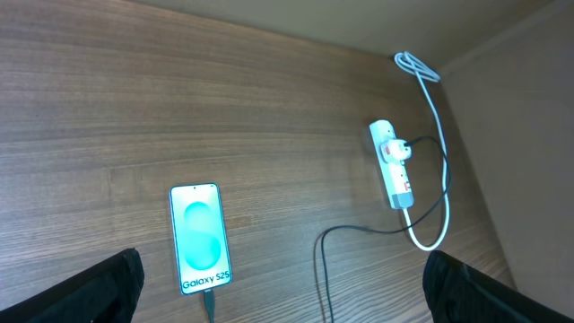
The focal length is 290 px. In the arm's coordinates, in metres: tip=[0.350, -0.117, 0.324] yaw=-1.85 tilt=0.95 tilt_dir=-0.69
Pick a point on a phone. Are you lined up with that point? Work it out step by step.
Phone: at (200, 238)
Spot straight below the gripper: (154, 274)
Gap right in the picture ≈ 0.051 m
Gap up in the picture ≈ 0.049 m
Picture right, in the arm's axes = (cos(yaw), sin(yaw)) = (cos(-1.85), sin(-1.85)) = (-0.276, -0.961)
Picture up, in the arm's axes = (-sin(yaw), cos(yaw)) = (0.961, -0.276)
Move = gap right * picture right + gap up * picture up = 0.051 * (-0.276, -0.961) + 0.049 * (0.961, -0.276) = (0.033, -0.063) m
New position = tip + move = (0.350, -0.117) + (0.033, -0.063) = (0.383, -0.180) m
Length of the move = sqrt(0.033^2 + (-0.063)^2) = 0.071 m
Lined up (within 0.02 m)? 0.071 >= 0.02, so no
